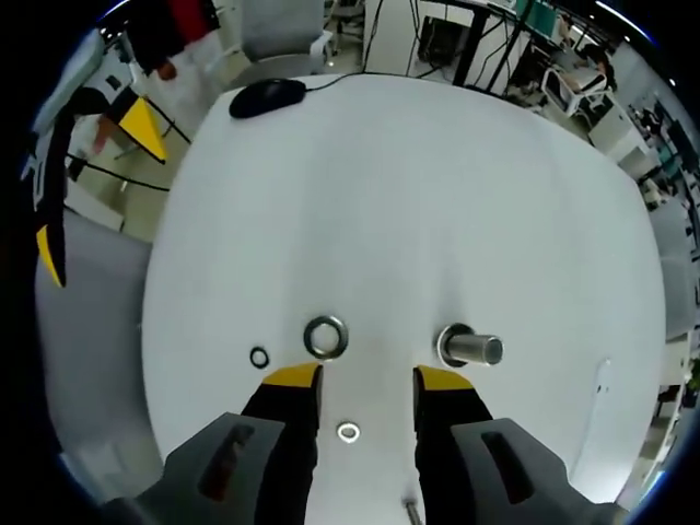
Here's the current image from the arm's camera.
Prompt: Please give distance of the spot at (502, 149) from the large bolt at (470, 348). Give it in m. Round it.
Response: 0.27m

Prompt: Please give distance of the spot at (365, 422) from the spot at (400, 191). Give it in m. Round it.
Response: 0.21m

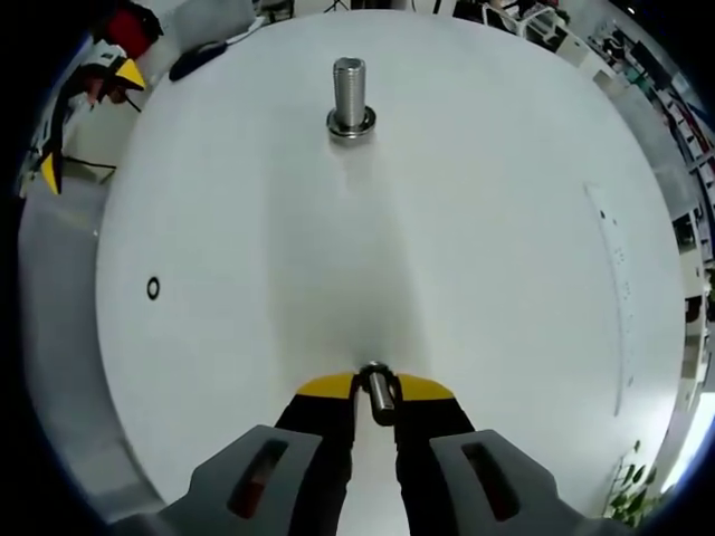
Prompt: Please give distance of the spot at (353, 170) from the spot at (454, 127). Give it in m. Round it.
Response: 0.10m

Prompt: Please give distance of the spot at (208, 352) from the spot at (230, 417). Give it in m. Round it.
Response: 0.05m

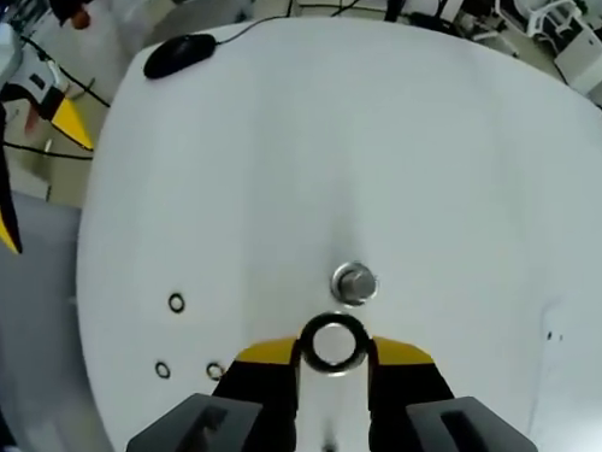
Prompt: Please give distance of the spot at (148, 408) from the large washer at (334, 317). Give it in m. Round it.
Response: 0.24m

Prompt: Please give distance of the spot at (294, 318) from the spot at (214, 218). Give it in m. Round it.
Response: 0.11m

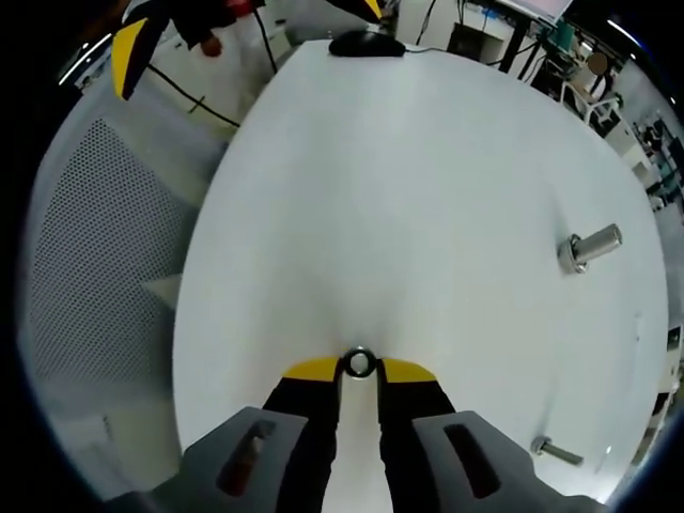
Prompt: Please give distance of the small dark washer at (358, 362) from the spot at (336, 243). Give it in m. Round it.
Response: 0.07m

Prompt: Please give distance of the spot at (387, 331) from the spot at (479, 131). Give it in m. Round it.
Response: 0.21m

